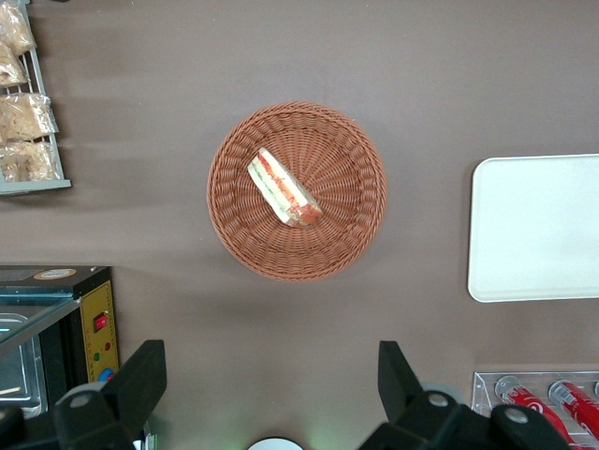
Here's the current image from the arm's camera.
Which word should not go in the gap of 'in real life, the round reddish-brown wicker basket located at x=346, y=149 is ___ than the sandwich', smaller or bigger? smaller
Set down on a tray, which would leave more free space on it, the sandwich or the round reddish-brown wicker basket located at x=346, y=149? the sandwich
